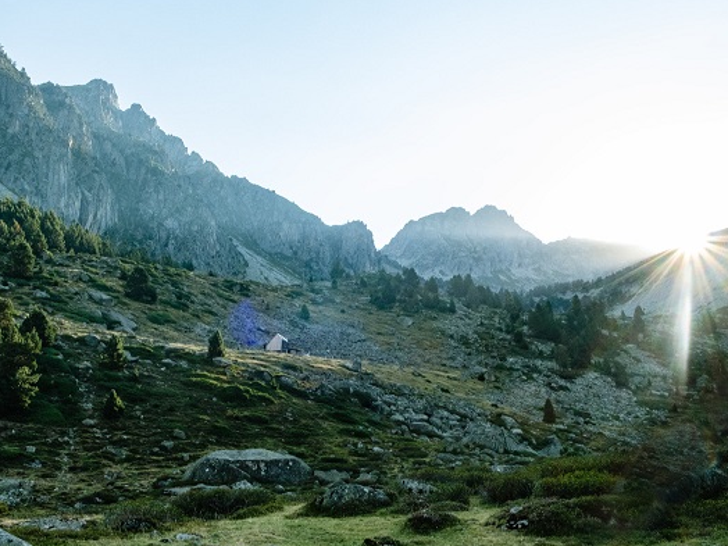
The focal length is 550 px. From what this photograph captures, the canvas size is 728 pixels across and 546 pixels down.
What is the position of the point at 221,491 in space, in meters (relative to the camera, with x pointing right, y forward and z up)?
(-6.96, 25.77, -10.67)

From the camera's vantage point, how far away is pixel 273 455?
33343 millimetres

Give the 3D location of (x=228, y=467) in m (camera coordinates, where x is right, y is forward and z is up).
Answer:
(-7.86, 30.72, -11.31)

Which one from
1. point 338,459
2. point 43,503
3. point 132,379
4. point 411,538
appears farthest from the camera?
point 132,379

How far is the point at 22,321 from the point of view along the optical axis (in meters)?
53.2

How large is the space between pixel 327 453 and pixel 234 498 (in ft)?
49.0

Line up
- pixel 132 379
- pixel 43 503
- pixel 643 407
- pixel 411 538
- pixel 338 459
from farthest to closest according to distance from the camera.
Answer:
1. pixel 643 407
2. pixel 132 379
3. pixel 338 459
4. pixel 43 503
5. pixel 411 538

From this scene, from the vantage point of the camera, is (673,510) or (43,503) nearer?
(673,510)

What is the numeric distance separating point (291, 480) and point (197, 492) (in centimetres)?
794

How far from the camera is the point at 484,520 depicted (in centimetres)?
2081

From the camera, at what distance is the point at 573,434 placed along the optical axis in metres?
57.5

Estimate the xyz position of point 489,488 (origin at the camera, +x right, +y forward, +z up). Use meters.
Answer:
(5.97, 26.25, -10.40)

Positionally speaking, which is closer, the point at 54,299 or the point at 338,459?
the point at 338,459

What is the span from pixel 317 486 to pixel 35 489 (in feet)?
48.3

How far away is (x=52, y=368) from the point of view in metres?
47.0

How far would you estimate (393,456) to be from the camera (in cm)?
4109

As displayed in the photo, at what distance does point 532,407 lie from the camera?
7146 centimetres

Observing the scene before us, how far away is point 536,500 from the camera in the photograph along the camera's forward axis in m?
21.7

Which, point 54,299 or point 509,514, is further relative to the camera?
point 54,299

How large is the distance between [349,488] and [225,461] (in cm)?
988

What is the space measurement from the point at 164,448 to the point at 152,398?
10665mm

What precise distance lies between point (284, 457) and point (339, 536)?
50.6ft

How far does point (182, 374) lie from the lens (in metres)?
54.9
